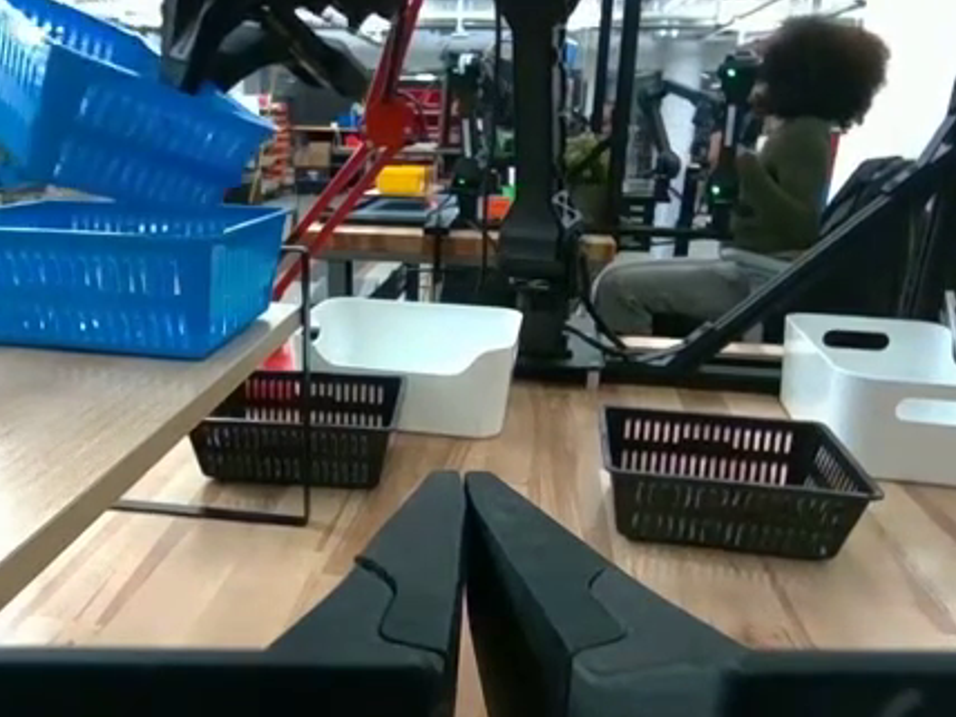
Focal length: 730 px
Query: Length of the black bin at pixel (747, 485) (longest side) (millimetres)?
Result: Around 151 millimetres
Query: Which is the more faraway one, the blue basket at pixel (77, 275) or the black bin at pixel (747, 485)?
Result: The black bin
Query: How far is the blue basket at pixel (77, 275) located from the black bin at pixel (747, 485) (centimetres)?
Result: Around 38.2 centimetres
